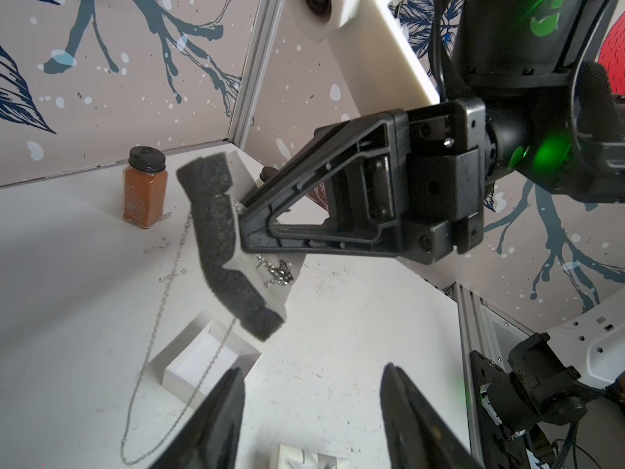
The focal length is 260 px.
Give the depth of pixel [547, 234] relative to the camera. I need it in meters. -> 0.583 m
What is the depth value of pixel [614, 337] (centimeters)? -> 31.2 cm
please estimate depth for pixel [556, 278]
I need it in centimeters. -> 61.3 cm
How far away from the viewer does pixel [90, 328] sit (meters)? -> 0.279 m
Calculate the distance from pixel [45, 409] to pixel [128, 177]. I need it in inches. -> 9.7 in
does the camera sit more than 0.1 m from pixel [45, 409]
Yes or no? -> Yes
